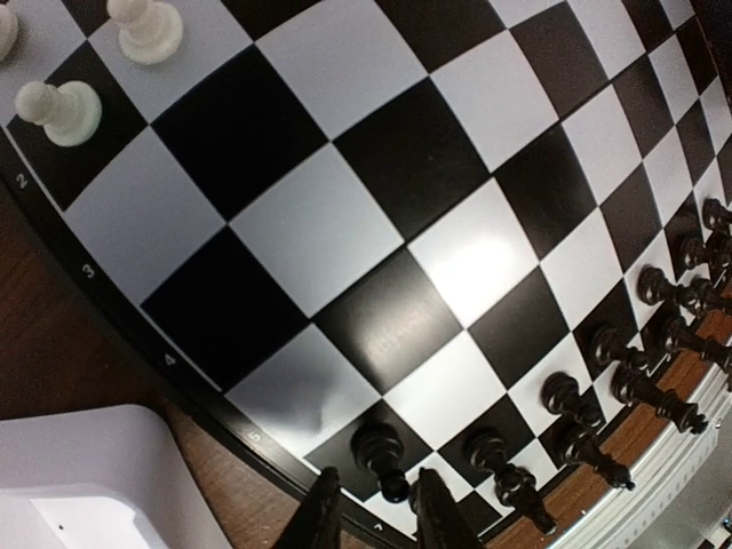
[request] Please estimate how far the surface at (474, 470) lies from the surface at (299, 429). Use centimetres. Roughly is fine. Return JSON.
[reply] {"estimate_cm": 7}
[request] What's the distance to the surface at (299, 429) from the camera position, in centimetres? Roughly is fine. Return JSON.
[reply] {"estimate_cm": 11}
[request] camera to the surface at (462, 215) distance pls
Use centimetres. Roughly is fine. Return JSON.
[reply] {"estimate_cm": 10}
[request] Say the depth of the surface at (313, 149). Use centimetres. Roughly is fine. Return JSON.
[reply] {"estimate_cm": 9}
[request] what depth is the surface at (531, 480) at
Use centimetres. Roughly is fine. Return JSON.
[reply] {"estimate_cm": 13}
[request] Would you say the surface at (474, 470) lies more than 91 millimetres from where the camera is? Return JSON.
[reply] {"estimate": true}
